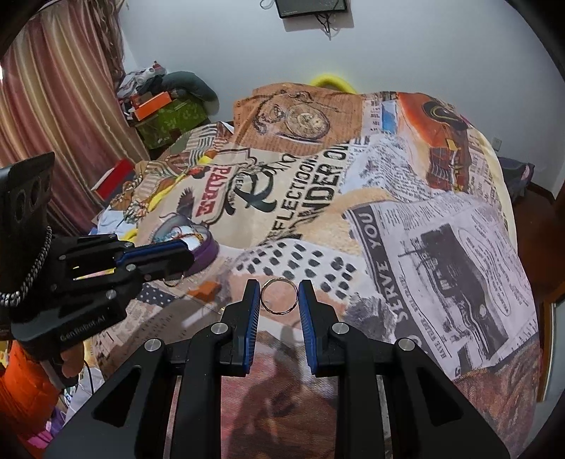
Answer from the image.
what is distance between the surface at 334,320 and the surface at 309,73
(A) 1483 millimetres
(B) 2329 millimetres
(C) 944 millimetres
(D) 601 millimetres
A
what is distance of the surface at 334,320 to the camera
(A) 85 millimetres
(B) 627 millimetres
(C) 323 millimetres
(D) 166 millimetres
A
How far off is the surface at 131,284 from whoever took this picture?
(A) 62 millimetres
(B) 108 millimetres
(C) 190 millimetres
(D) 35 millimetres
B
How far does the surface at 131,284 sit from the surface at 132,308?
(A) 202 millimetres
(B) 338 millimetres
A
